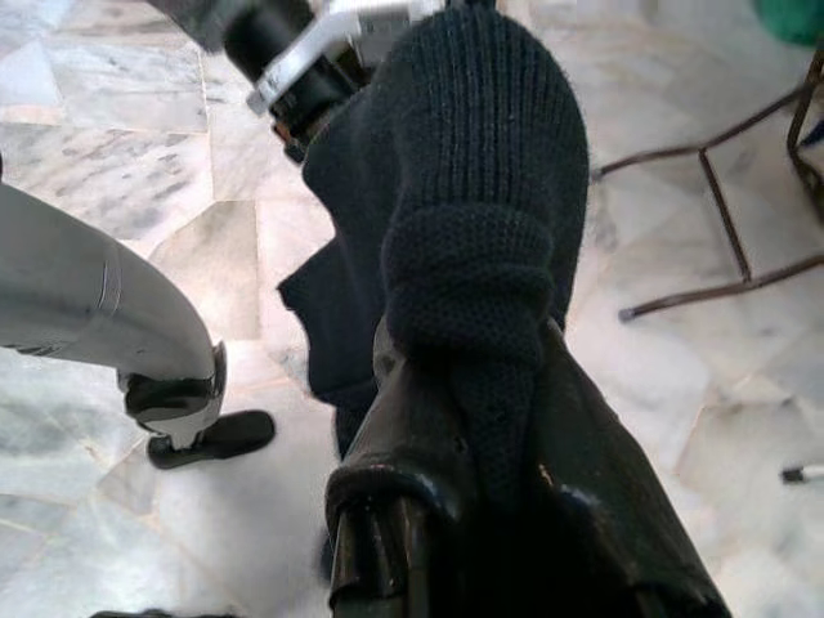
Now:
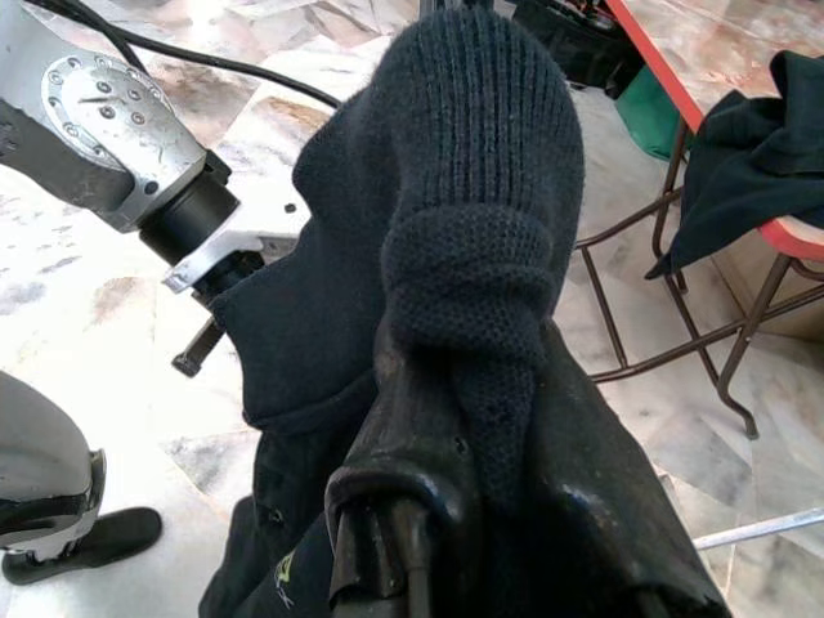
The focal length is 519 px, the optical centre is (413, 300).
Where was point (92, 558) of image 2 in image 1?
[218, 451]
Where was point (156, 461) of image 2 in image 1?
[266, 370]
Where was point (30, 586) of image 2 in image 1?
[170, 471]
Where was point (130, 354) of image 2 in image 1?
[237, 272]
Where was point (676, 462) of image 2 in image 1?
[805, 385]
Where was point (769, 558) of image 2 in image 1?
out of view
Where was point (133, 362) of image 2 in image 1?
[240, 279]
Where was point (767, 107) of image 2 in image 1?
out of view
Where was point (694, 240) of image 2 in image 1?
out of view
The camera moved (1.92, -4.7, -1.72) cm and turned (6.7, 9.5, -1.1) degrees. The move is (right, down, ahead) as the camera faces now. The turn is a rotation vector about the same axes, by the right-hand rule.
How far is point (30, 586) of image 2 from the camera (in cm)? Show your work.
Same point in image 1: (170, 471)
Lens distortion: small
With the camera's turn undone = (170, 471) rotated by (-6.7, -9.5, 1.1) degrees = (34, 557)
Disparity in y = 557 - 586 = -29 px
Pixels from centre = 557 - 300 = 257 px
Depth = (focal length * move down - pixels from centre * move ahead) / disparity = (519 * (-4.7) - 257 * (-1.72)) / (-29) = (-2439.3 - (-442.04)) / (-29) = -1997.26 / (-29) = 68.9 cm
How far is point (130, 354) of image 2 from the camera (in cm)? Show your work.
Same point in image 1: (237, 272)
Lens distortion: small
With the camera's turn undone = (237, 272) rotated by (-6.7, -9.5, 1.1) degrees = (134, 329)
Disparity in y = 329 - 354 = -25 px
Pixels from centre = 329 - 300 = 29 px
Depth = (focal length * move down - pixels from centre * move ahead) / disparity = (519 * (-4.7) - 29 * (-1.72)) / (-25) = (-2439.3 - (-49.88)) / (-25) = -2389.42 / (-25) = 95.6 cm
